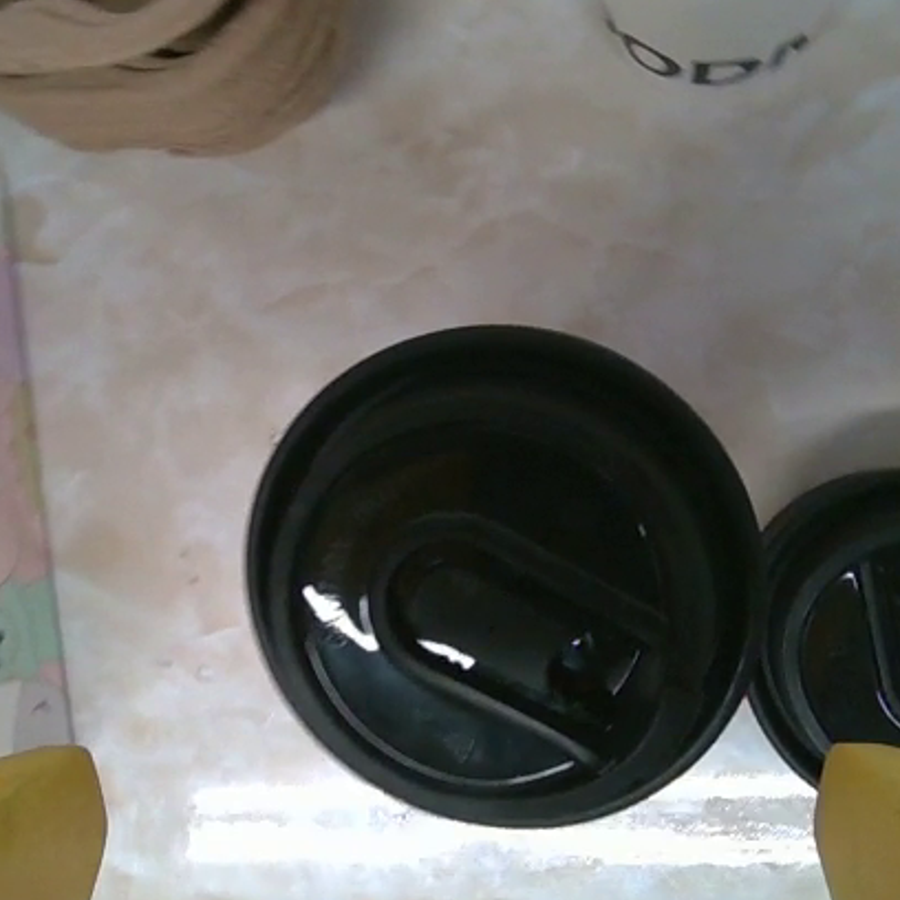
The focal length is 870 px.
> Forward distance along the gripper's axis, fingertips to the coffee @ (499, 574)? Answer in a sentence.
To be level with the coffee @ (499, 574), the gripper must still advance 4.6 centimeters.
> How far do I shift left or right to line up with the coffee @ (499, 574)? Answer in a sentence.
Laterally, the coffee @ (499, 574) lies away from the gripper tips by 0.7 centimeters right.
